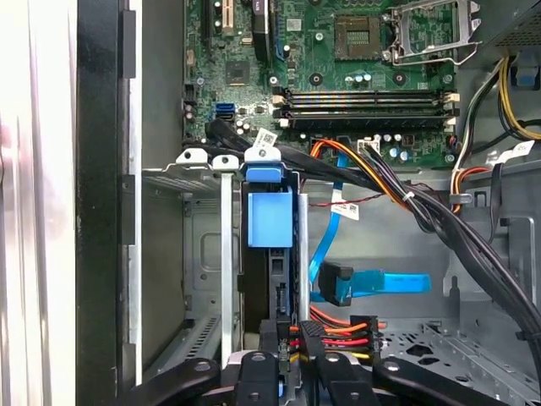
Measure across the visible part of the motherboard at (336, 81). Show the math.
Physical size ~ 24.0 cm
Edges: (186, 78), (454, 85)
Size in pixels = sqrt((454 - 186)**2 + (85 - 78)**2) = 268 px
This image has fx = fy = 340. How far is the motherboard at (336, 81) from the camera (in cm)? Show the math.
Depth = focal length * physical size / size in pixels = 340 * 24.0 / 268 = 30.4 cm
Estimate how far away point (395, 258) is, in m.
0.312
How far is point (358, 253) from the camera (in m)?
0.313
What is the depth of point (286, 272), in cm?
16.3
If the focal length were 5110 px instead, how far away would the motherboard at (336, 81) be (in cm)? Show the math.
Depth = focal length * physical size / size in pixels = 5110 * 24.0 / 268 = 457.6 cm
